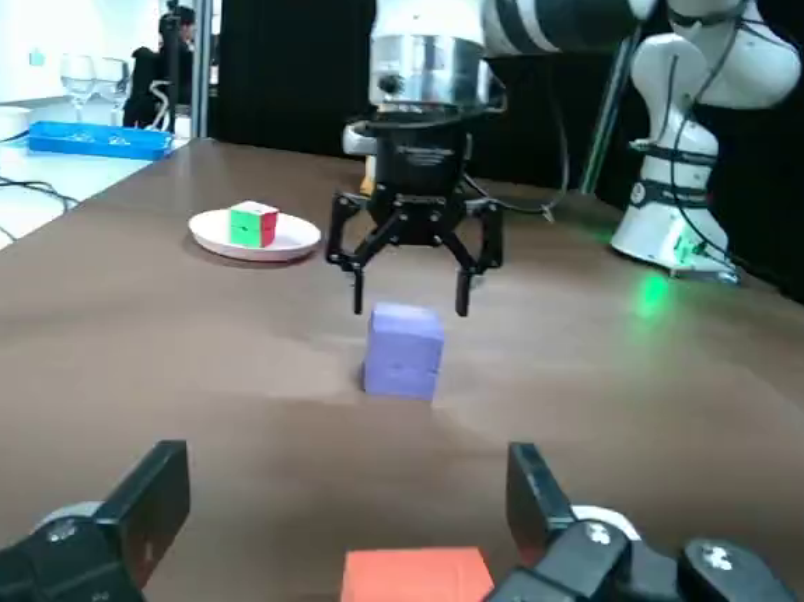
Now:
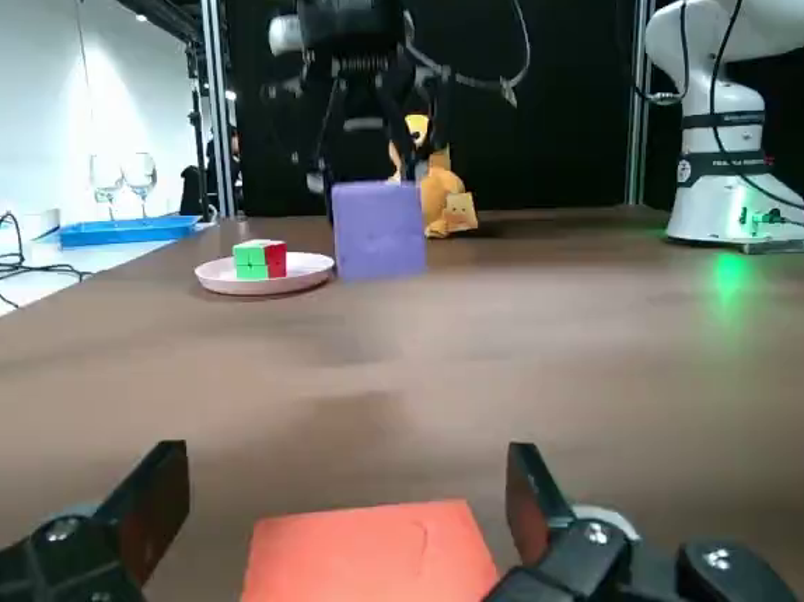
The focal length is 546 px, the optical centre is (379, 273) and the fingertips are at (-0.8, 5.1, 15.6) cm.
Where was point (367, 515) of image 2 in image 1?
[394, 557]
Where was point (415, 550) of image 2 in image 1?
[438, 590]
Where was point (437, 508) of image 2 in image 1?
[457, 559]
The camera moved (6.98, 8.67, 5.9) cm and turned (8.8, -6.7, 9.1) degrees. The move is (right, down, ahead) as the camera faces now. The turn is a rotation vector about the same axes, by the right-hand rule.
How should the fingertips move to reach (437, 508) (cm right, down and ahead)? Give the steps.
In image 1: (457, 559)
Lens distortion: small
Corrected for the turn = (457, 559) rotated by (-8.8, 6.7, -9.1) degrees = (593, 663)
Shift in x = 593 - 437 = 156 px
Pixels from centre = 593 - 379 = 214 px
Depth = (focal length * move right - pixels from centre * move ahead) / shift = (546 * 6.98 - 214 * 5.9) / 156 = (3811.08 - 1262.6) / 156 = 2548.48 / 156 = 16.3 cm
Right of the camera = (x - centre x) * depth / focal length = (437 - 379) * 16.3 / 546 = 1.7 cm
Down from the camera = (y - centre y) * depth / focal length = (508 - 273) * 16.3 / 546 = 7.0 cm
From the fingertips = (right, down, depth) - fingertips = (1.7, 7.0, 16.3) - (-0.8, 5.1, 15.6) = (2.5, 1.9, 0.7) cm
Between the fingers? no
